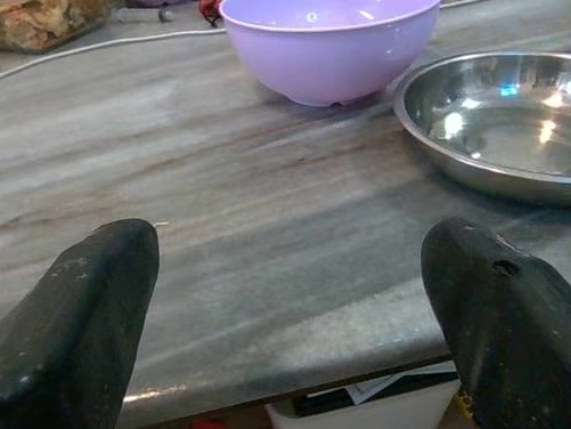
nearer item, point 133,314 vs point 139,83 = Point 133,314.
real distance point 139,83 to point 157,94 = 0.03 meters.
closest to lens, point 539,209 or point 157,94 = Point 539,209.
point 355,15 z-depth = 0.34 meters.
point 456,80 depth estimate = 0.28 meters.
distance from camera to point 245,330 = 0.18 meters.
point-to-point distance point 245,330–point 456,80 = 0.20 meters.
